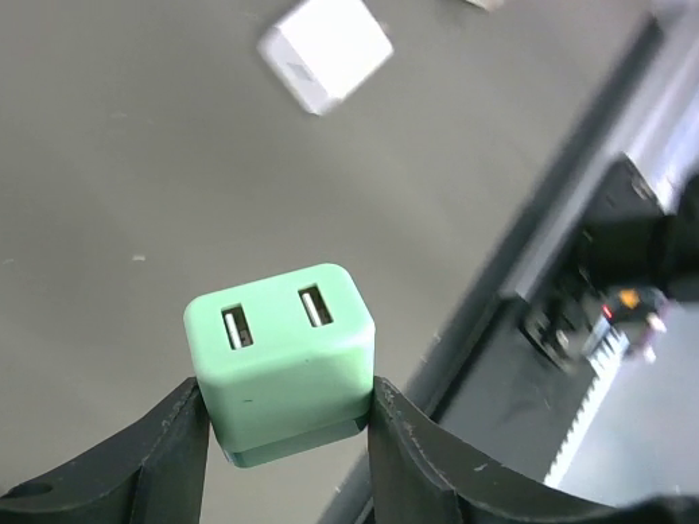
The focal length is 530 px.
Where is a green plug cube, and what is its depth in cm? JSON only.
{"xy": [282, 344], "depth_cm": 10.9}
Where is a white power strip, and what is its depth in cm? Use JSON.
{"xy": [608, 357], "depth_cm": 45.4}
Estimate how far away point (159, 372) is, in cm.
30.0
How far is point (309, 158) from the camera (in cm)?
34.1
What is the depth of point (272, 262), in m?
0.330
